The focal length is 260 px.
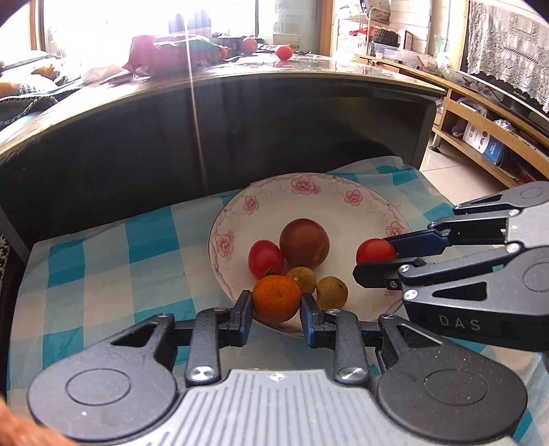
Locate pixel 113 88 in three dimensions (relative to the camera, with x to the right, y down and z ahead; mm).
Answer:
(-202, -186, 229)

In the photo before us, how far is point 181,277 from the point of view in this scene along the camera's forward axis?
0.699 ft

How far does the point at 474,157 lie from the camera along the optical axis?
827 mm

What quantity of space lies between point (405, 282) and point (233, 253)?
5.56 inches

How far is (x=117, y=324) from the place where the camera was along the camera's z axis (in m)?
0.176

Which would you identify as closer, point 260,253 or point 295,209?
point 260,253

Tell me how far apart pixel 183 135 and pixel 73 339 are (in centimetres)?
21.4

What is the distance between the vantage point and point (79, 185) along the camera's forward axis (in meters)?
0.199

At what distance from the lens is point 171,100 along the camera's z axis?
0.602 feet

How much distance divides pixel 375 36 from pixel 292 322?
1926mm

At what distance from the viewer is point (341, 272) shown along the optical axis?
21.3 centimetres

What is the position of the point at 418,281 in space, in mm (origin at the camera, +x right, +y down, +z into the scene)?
(69, 21, 109)

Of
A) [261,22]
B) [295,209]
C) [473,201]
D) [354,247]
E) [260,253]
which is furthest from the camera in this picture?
[261,22]

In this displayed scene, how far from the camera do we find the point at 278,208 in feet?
0.845

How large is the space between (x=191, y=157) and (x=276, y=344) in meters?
0.189

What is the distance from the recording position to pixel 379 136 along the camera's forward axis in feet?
1.033

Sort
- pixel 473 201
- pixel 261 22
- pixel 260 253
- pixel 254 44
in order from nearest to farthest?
1. pixel 473 201
2. pixel 260 253
3. pixel 254 44
4. pixel 261 22

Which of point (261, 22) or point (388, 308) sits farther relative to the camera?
point (261, 22)

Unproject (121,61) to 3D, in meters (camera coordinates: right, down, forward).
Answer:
(-0.462, -0.528, 0.518)

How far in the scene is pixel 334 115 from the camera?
26.3cm

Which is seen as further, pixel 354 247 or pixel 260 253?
pixel 354 247

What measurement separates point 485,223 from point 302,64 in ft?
0.912

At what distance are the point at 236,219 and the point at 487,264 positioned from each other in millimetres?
200
